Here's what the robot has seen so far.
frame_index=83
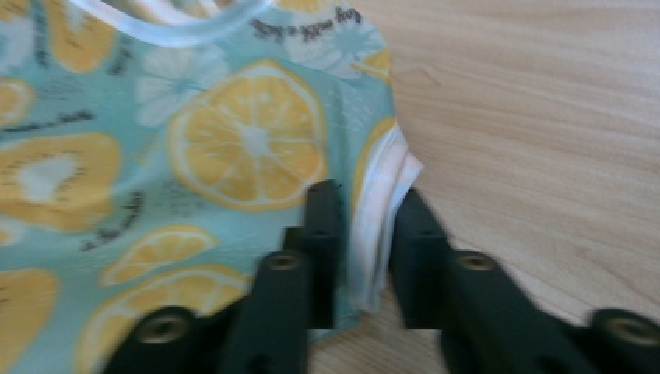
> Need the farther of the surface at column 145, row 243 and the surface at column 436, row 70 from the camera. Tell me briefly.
Probably the surface at column 436, row 70.
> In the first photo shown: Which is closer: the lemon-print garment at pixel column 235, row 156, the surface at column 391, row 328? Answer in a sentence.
The surface at column 391, row 328 is nearer.
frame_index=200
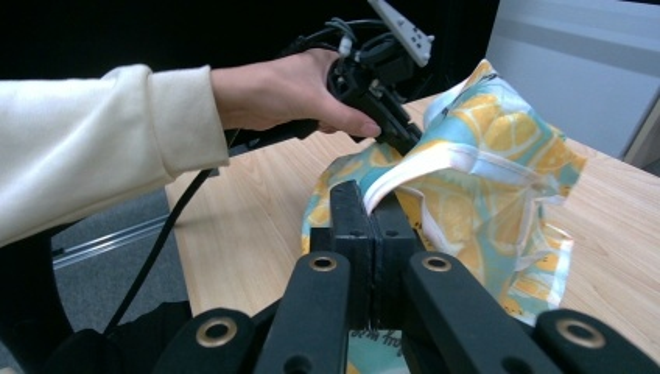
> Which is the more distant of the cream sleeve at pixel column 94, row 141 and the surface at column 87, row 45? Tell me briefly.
The surface at column 87, row 45.
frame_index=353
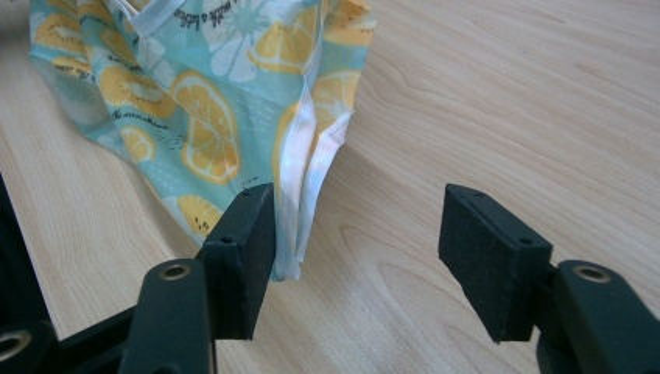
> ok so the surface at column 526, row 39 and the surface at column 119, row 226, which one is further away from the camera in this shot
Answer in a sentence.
The farther one is the surface at column 526, row 39.
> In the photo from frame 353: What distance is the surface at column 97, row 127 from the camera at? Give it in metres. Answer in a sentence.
It's about 0.224 m away.
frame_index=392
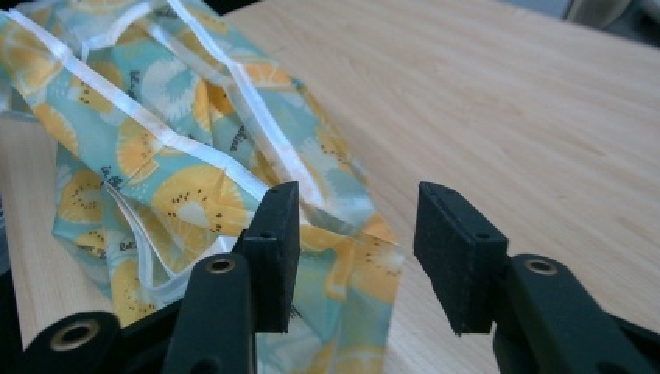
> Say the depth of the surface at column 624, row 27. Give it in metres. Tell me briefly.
About 1.412 m.
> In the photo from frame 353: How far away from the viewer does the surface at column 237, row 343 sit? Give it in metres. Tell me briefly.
Estimated at 0.147 m.
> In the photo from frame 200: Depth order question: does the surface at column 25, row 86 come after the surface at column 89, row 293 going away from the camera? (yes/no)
no
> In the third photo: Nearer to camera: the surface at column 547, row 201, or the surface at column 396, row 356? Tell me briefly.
The surface at column 396, row 356, I think.
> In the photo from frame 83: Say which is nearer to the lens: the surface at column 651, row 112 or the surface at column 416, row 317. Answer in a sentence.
The surface at column 416, row 317 is the nearer one.
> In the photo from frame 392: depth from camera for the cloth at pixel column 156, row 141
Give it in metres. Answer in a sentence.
I'd say 0.156 m.
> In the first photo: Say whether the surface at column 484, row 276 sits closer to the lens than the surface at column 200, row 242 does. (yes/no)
yes
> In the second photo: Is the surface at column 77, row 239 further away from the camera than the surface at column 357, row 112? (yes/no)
yes
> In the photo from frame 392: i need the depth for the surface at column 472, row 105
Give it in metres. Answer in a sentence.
The camera is 0.322 m from the surface at column 472, row 105.
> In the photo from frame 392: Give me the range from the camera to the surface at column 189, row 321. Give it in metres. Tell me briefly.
About 0.054 m from the camera.
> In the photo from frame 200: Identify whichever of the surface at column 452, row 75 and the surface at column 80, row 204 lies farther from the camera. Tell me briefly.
the surface at column 452, row 75
